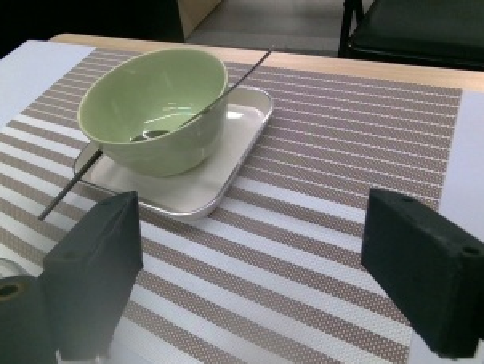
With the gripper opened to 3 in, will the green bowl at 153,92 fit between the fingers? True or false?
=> false
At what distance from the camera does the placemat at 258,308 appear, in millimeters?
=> I'd say 216 mm.
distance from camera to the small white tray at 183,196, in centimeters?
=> Depth: 28.0 cm.
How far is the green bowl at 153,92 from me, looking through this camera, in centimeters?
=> The camera is 31.9 cm from the green bowl at 153,92.
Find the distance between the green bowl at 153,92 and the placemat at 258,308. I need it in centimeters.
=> Roughly 21.1 cm in a straight line.
